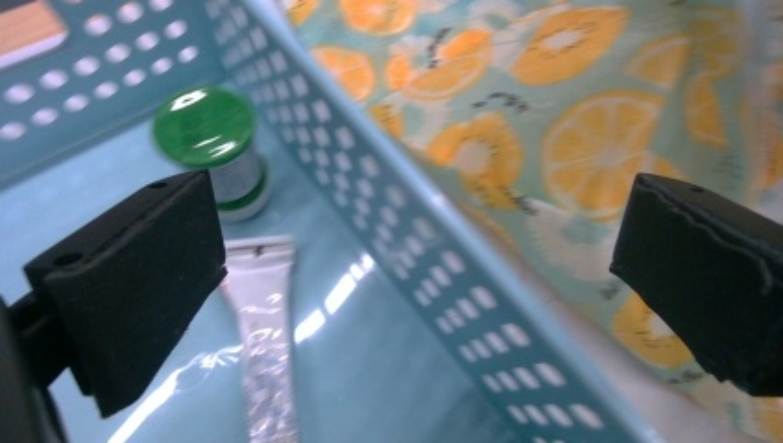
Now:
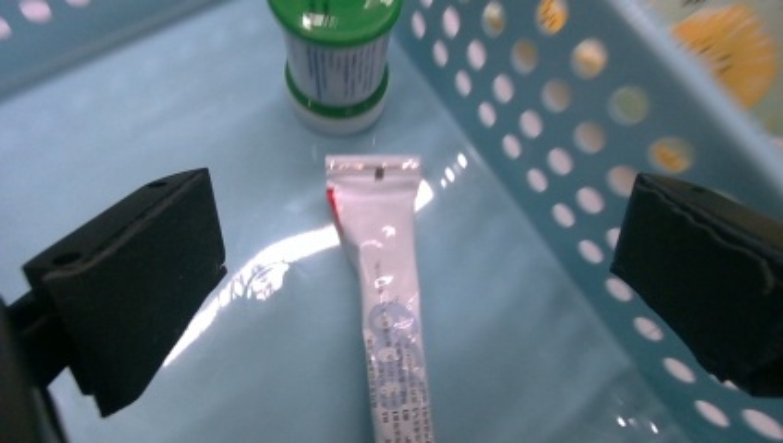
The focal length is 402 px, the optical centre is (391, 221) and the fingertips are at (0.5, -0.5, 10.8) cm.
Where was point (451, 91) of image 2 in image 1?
[318, 181]
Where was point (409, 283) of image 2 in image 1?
[280, 336]
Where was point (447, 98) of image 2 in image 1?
[317, 186]
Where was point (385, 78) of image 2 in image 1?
[263, 176]
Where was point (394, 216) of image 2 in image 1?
[269, 284]
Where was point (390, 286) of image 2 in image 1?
[264, 340]
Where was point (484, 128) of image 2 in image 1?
[341, 209]
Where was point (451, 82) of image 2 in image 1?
[314, 175]
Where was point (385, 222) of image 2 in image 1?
[262, 290]
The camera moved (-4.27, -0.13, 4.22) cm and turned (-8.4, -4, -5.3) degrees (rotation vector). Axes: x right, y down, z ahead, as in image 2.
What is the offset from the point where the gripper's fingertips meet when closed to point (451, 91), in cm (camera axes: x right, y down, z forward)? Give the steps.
Match in image 1: (318, 181)
Lens distortion: small
Corrected for the turn = (318, 181) rotated by (8.4, 4, 5.3) degrees = (352, 115)
Parallax in x = 352 − 451 = -99 px
Pixels from centre = 352 − 391 = -39 px
Depth = (focal length × move right − pixels from centre × move ahead) ÷ parallax = (402 × (-4.27) − (-39) × 4.22) ÷ (-99) = (-1716.54 − (-164.58)) ÷ (-99) = -1551.96 ÷ (-99) = 15.7 cm
Right of the camera = (x − centre x) × depth ÷ focal length = (451 − 391) × 15.7 ÷ 402 = 2.3 cm
Down from the camera = (y − centre y) × depth ÷ focal length = (91 − 221) × 15.7 ÷ 402 = -5.1 cm
Offset = (right, down, depth) − fingertips = (2.3, -5.1, 15.7) − (0.5, -0.5, 10.8) = (1.8, -4.6, 4.9) cm
Between the fingers? no
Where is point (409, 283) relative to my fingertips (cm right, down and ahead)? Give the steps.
Match in image 1: (280, 336)
Lens distortion: small
Corrected for the turn = (280, 336) rotated by (8.4, 4, 5.3) degrees = (305, 264)
Parallax in x = 305 − 409 = -104 px
Pixels from centre = 305 − 391 = -86 px
Depth = (focal length × move right − pixels from centre × move ahead) ÷ parallax = (402 × (-4.27) − (-86) × 4.22) ÷ (-104) = (-1716.54 − (-362.92)) ÷ (-104) = -1353.62 ÷ (-104) = 13.0 cm
Right of the camera = (x − centre x) × depth ÷ focal length = (409 − 391) × 13.0 ÷ 402 = 0.6 cm
Down from the camera = (y − centre y) × depth ÷ focal length = (283 − 221) × 13.0 ÷ 402 = 2.0 cm
Offset = (right, down, depth) − fingertips = (0.6, 2.0, 13.0) − (0.5, -0.5, 10.8) = (0.1, 2.5, 2.2) cm
Between the fingers? no
